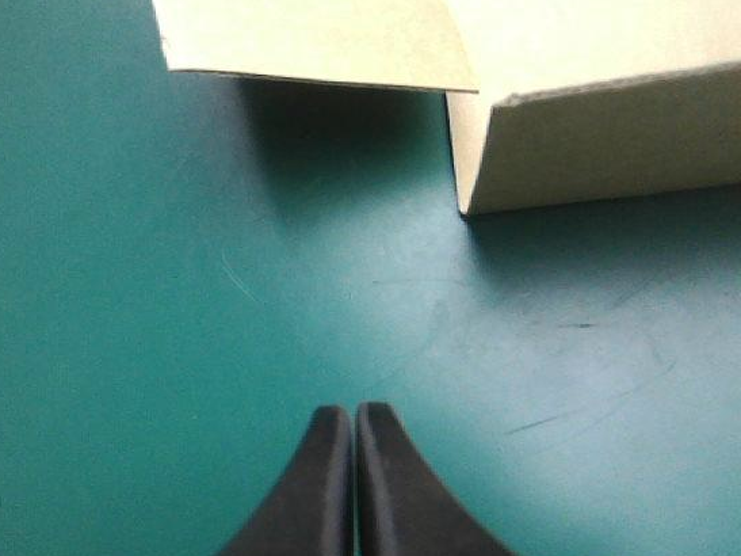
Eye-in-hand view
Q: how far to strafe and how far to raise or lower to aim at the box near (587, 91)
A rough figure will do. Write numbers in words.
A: right: five centimetres and up: six centimetres
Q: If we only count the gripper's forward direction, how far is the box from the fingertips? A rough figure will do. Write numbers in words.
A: four centimetres
